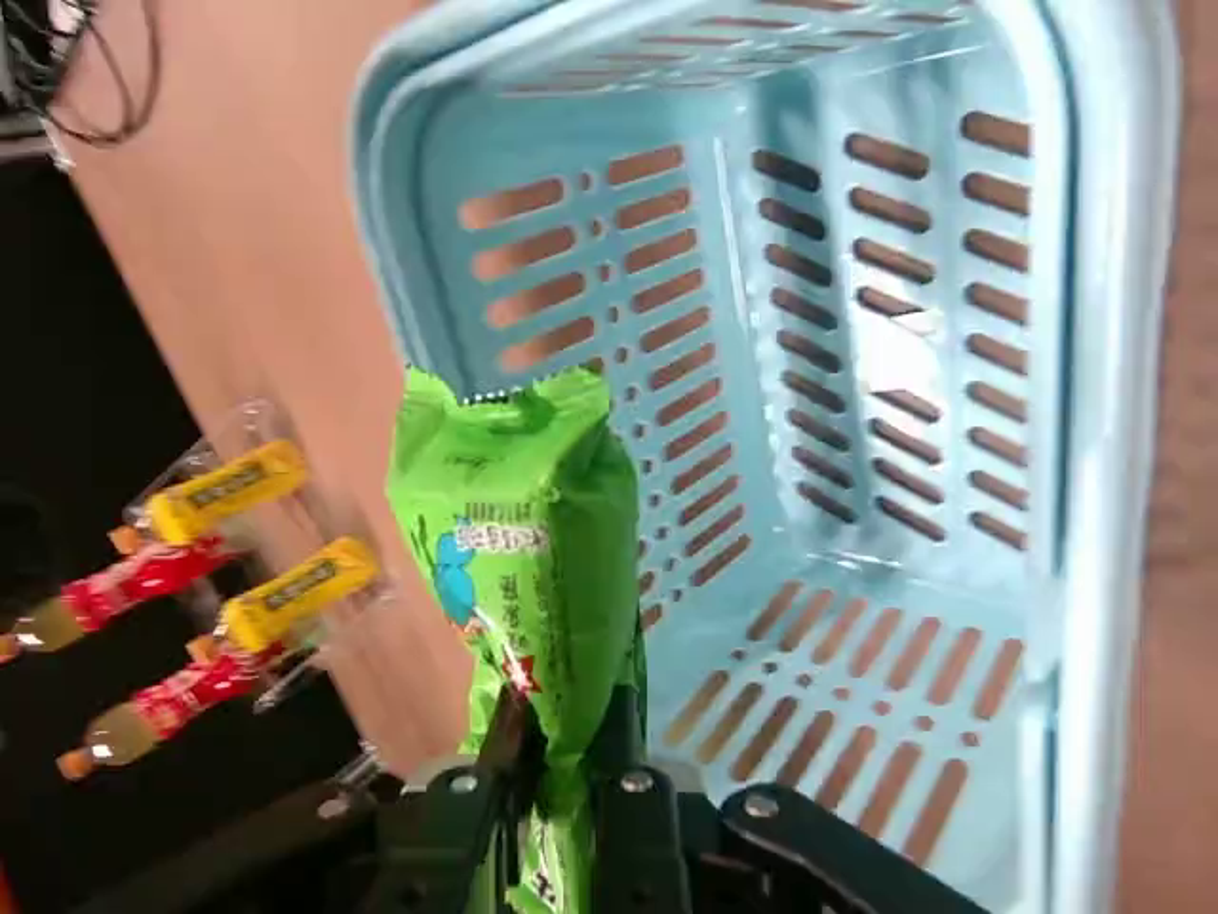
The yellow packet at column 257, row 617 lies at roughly 81.3 centimetres from the camera.
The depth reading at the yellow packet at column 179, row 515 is 80.2 centimetres.
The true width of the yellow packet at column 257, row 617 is 5.5 centimetres.
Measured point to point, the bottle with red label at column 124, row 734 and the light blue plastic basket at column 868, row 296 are 93.0 centimetres apart.
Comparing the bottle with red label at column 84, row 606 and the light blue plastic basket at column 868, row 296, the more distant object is the bottle with red label.
